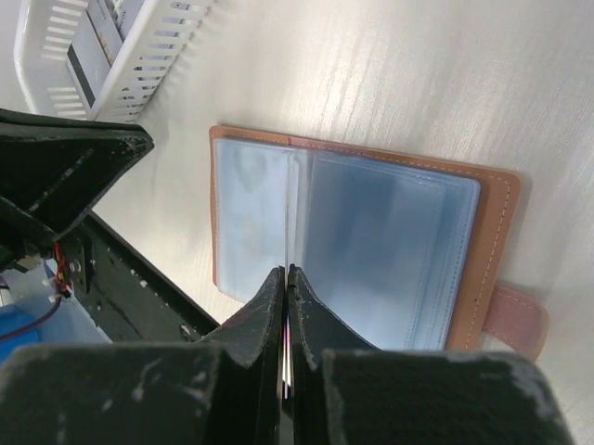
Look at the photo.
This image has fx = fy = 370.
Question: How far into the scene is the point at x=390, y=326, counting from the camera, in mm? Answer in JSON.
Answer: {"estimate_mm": 162}

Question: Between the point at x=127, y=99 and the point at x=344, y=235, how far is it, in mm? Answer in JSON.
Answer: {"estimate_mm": 163}

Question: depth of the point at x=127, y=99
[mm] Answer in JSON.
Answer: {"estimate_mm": 225}

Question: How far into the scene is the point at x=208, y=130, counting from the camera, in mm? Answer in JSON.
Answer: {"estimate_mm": 217}

